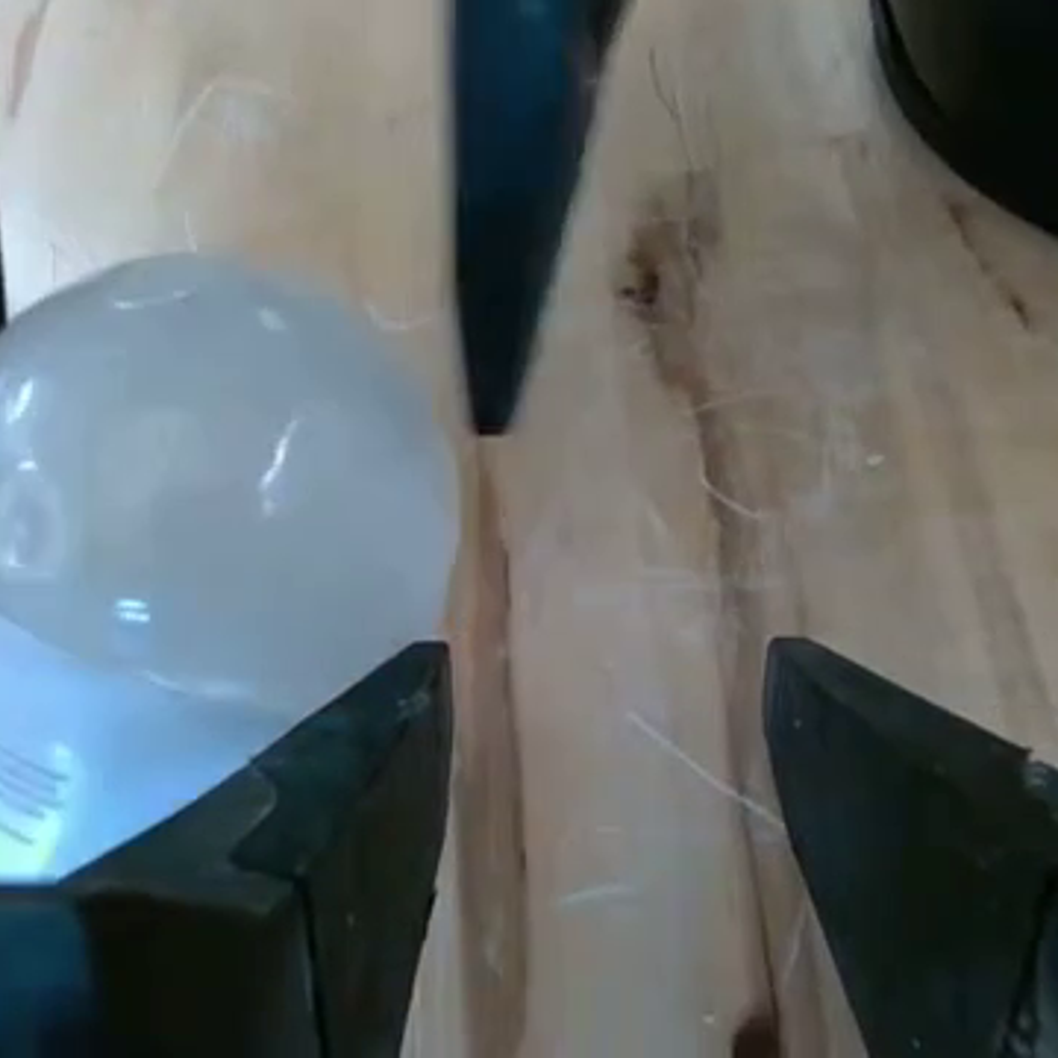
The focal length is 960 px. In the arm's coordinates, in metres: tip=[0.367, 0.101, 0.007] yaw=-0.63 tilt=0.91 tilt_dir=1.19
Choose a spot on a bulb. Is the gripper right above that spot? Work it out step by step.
Bulb: pixel (195, 512)
Going straight down, the gripper lands at: (635, 717)
Error right in the picture ≈ -0.033 m
Error up in the picture ≈ 0.009 m
Picture right, in the arm's axes = (cos(yaw), sin(yaw)) = (cos(-0.63), sin(-0.63)) = (0.808, -0.589)
Picture up, in the arm's axes = (-sin(yaw), cos(yaw)) = (0.589, 0.808)
Move = error right × picture right + error up × picture up = -0.033 × (0.808, -0.589) + 0.009 × (0.589, 0.808) = (-0.021, 0.027) m
Target = tip + move = (0.367, 0.101) + (-0.021, 0.027) = (0.346, 0.128) m
Distance to move = √((-0.021)² + 0.027²) = 0.034 m
Lined up (within 0.02 m)? 0.034 ≥ 0.02, so no
